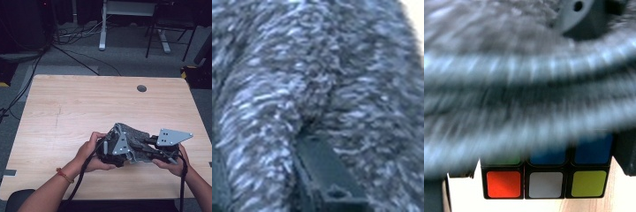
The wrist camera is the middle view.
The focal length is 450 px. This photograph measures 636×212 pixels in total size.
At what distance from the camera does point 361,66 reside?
0.12m

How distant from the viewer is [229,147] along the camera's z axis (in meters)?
0.09

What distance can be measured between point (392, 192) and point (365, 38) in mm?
38

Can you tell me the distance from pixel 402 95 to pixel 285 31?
0.04m

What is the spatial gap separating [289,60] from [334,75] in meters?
0.01

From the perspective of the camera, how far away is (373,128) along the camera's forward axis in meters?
0.11

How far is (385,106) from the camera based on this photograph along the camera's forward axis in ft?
0.38

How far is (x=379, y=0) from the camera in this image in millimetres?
127

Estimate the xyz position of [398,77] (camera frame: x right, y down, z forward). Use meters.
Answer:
(0.019, -0.007, 0.120)

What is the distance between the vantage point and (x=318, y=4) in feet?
0.37

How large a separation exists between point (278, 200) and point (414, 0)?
533 millimetres

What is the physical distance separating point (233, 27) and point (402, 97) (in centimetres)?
4.6

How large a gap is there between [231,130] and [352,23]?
45mm

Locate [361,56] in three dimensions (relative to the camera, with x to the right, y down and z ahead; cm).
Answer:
(1.0, -1.2, 11.6)

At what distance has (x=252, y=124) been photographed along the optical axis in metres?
0.09

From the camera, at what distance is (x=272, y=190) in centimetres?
8.4

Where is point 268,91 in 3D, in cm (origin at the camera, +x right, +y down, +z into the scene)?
(-1.1, -0.3, 9.6)

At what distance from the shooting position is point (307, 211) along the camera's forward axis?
8.1 cm
